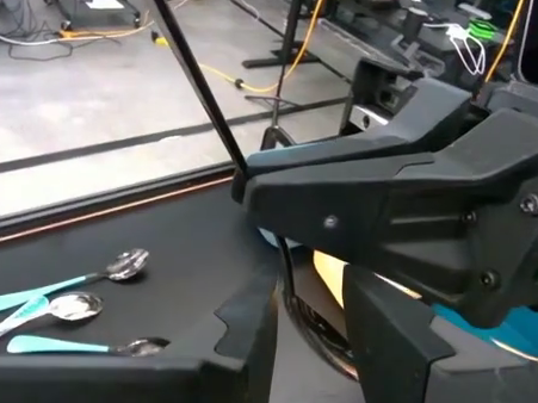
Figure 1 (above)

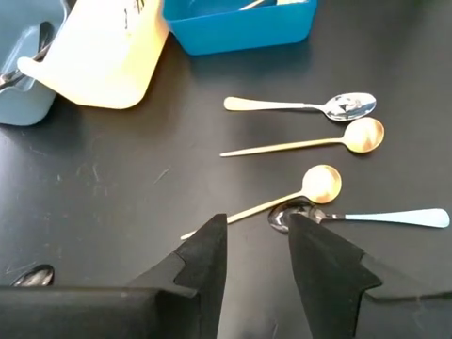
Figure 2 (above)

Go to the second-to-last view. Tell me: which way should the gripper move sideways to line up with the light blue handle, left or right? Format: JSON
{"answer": "left"}
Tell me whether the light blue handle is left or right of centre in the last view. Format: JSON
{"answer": "right"}
